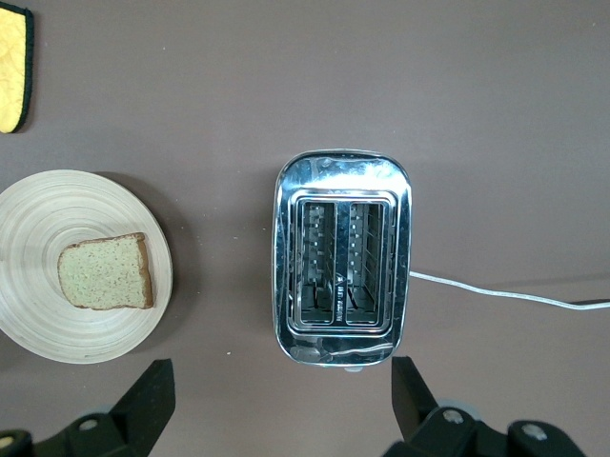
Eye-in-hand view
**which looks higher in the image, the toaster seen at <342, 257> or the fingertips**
The toaster seen at <342, 257>

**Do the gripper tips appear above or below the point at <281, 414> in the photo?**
Above

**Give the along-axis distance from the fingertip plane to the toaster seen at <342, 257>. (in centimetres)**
25.1 cm

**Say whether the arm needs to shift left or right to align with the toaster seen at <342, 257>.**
Right

